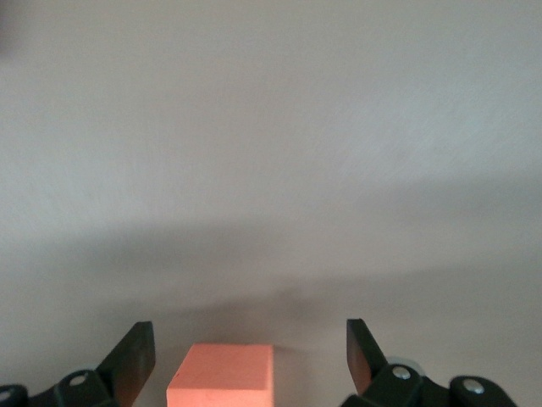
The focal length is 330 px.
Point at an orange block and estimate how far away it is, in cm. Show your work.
Location: (218, 375)
Opposite edges: (174, 375), (272, 375)
Apparent size = 272 - 174 = 98 px
Actual size ≈ 6.2 cm
Distance from the camera = focal length × actual size / apparent size = 330 × 6.2 / 98 = 20.9 cm
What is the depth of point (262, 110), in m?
0.245
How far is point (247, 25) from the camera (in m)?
0.243
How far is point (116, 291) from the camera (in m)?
0.257
